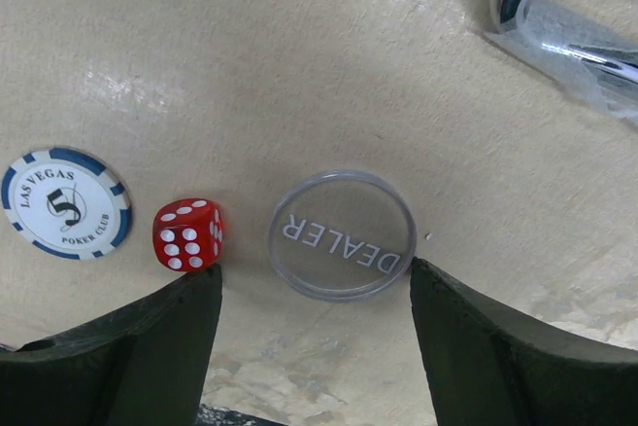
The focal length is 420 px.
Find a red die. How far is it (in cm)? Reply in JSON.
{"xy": [188, 227], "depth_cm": 12.6}
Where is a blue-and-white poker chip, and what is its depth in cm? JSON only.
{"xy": [66, 202], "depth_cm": 13.5}
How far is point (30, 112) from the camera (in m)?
0.124
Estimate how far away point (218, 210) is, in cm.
13.7
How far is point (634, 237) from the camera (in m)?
0.149
